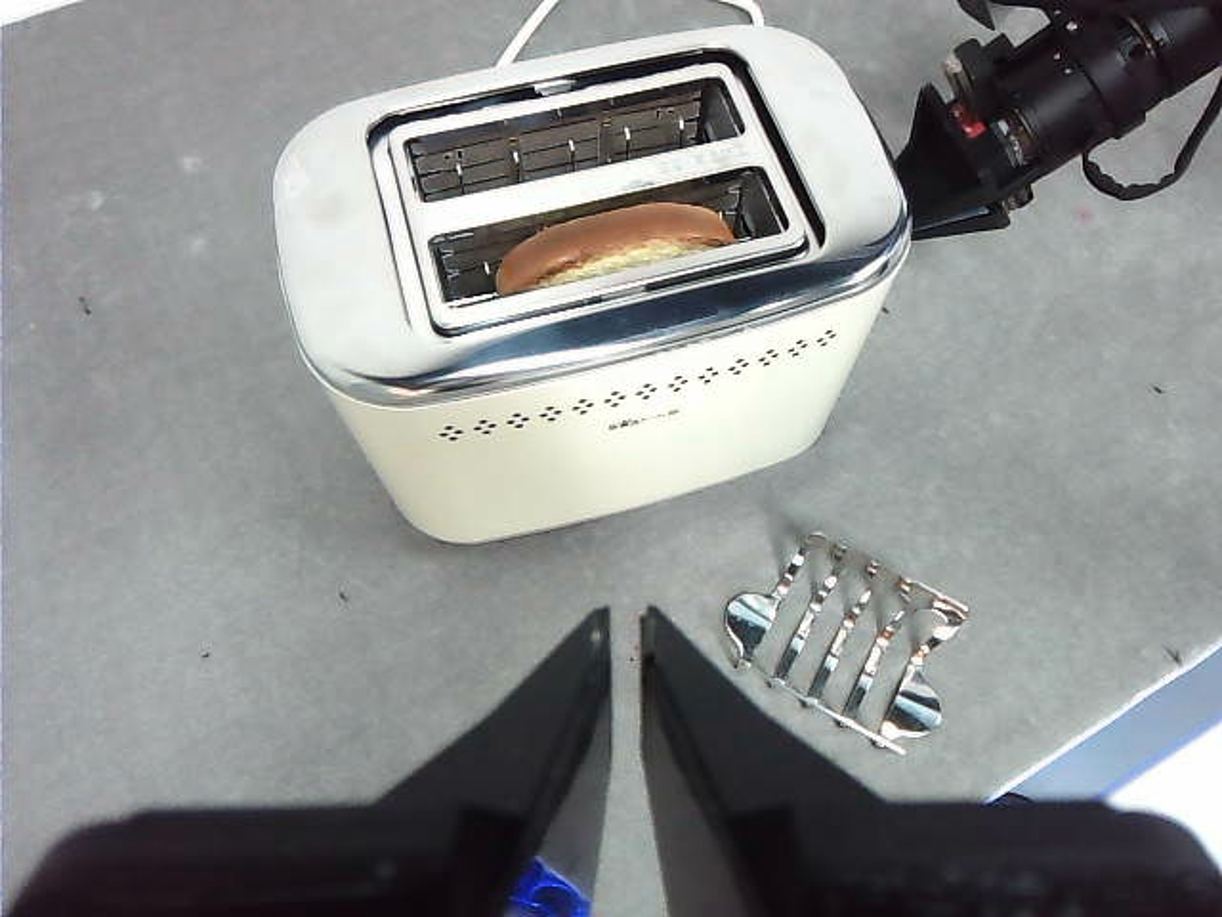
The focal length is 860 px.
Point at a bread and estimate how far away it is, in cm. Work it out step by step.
Pixel: (631, 237)
Opposite edges: (499, 268), (716, 215)
Span in the image = sqrt((716 - 499)^2 + (268 - 215)^2) = 223 px
True span ≈ 8.9 cm
Depth = focal length * true span / span in the image = 860 * 8.9 / 223 = 34.3 cm
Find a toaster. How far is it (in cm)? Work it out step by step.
Pixel: (596, 396)
Opposite edges: (301, 350), (905, 206)
Span in the image = sqrt((905 - 301)^2 + (350 - 206)^2) = 621 px
True span ≈ 23.8 cm
Depth = focal length * true span / span in the image = 860 * 23.8 / 621 = 33.0 cm
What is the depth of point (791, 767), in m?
0.08
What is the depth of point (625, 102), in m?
0.37
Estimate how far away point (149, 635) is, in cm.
45.8
